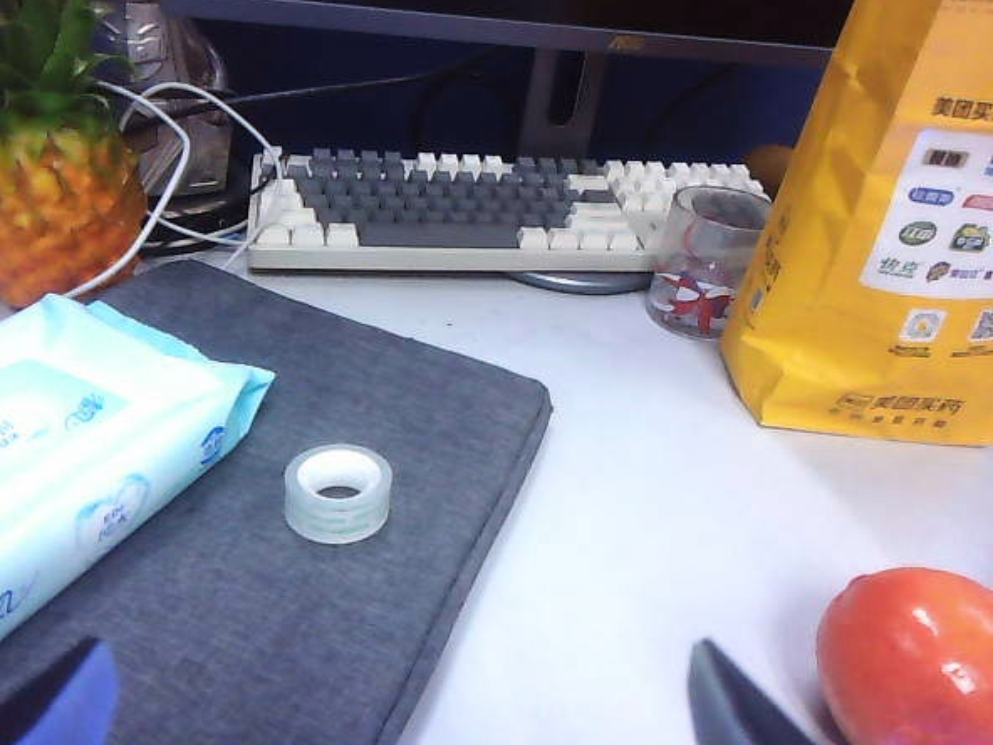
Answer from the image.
**Question:** Along the gripper's axis, how far is the bag at (861, 326) ahead of the jaws?
a: 52.9 centimetres b: 30.6 centimetres
**Answer:** b

**Question:** For the bag at (861, 326), what's the left/right correction for the gripper?
a: 21.9 centimetres to the left b: 21.9 centimetres to the right
**Answer:** b

